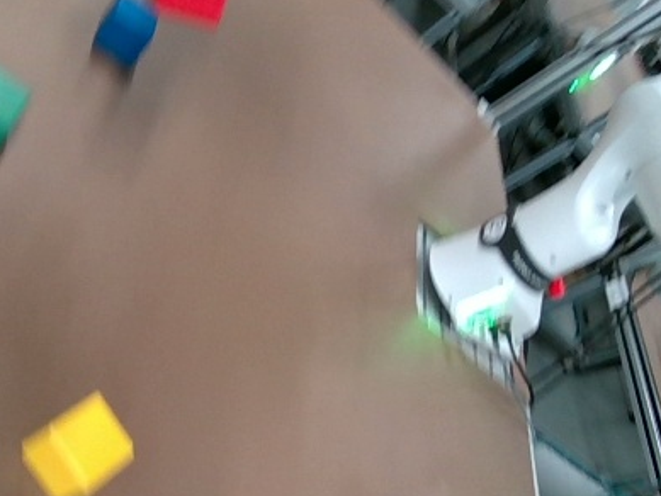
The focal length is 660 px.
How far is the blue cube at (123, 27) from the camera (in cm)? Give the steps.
Real span ≈ 5.3 cm
Edge pixels: (106, 15), (148, 44)
Apparent span = √((148 - 106)² + (44 - 15)²) = 51 px
Distance = focal length × real span / apparent span = 660 × 5.3 / 51 = 68.6 cm
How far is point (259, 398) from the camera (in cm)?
67.2
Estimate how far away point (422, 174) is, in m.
1.194
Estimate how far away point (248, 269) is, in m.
0.753
